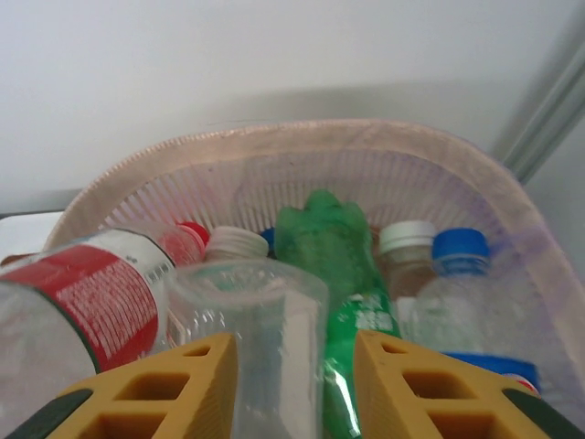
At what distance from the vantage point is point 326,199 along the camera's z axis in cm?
23.0

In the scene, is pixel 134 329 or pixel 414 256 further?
pixel 414 256

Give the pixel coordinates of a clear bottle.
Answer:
(265,320)

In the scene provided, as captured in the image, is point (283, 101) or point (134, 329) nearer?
point (134, 329)

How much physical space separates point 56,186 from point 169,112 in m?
0.24

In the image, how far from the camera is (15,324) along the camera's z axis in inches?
4.16

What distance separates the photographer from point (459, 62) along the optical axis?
1.333 ft

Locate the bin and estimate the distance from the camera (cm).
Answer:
(302, 151), 23.5 cm

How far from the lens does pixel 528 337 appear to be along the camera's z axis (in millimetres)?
187

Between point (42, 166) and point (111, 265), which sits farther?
point (42, 166)

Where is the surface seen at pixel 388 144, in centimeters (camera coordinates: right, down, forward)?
(6.0, -4.7, 22.9)

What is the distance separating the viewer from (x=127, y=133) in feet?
1.50

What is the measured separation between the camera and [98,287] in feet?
0.42

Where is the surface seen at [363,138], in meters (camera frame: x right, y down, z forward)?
(0.044, -0.051, 0.227)

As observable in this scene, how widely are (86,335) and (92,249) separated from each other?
0.04m

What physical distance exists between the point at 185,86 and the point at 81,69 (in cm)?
10.4

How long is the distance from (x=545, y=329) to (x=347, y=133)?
150 mm

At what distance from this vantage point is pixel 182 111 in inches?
17.01

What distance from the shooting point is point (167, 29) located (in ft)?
1.13
